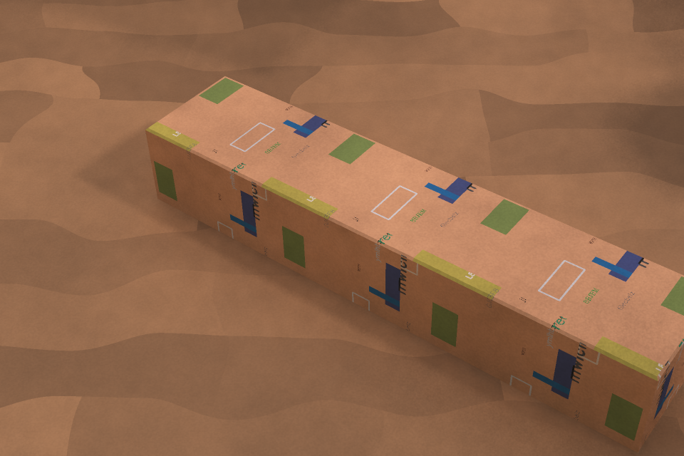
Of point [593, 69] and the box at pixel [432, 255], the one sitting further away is point [593, 69].
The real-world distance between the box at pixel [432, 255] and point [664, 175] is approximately 13 cm.
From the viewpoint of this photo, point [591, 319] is 30 cm away.
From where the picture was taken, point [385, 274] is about 34 cm away.
